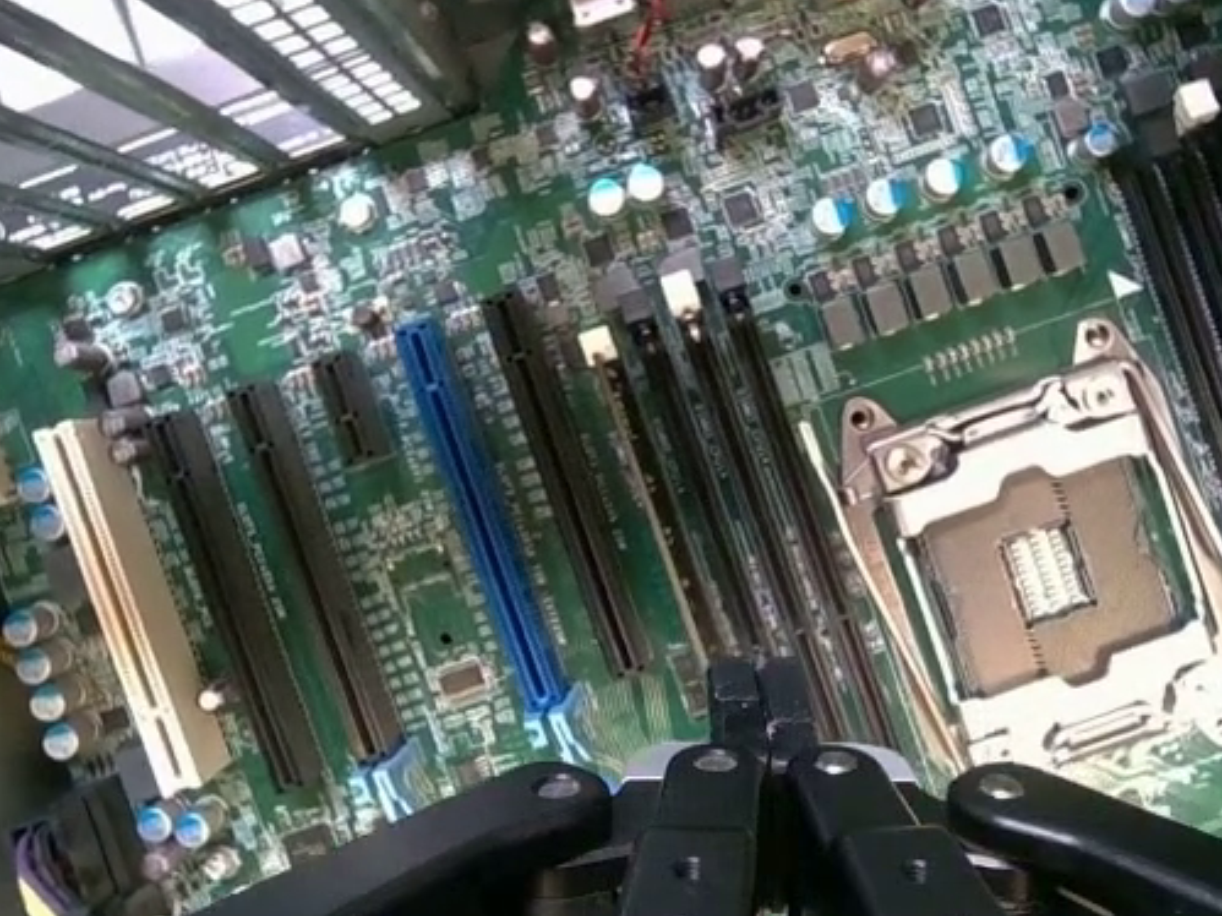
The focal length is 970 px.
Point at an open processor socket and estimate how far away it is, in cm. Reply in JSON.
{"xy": [1051, 579], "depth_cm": 21.8}
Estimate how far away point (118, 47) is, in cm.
14.7
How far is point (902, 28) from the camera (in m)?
0.217
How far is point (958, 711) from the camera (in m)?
0.216
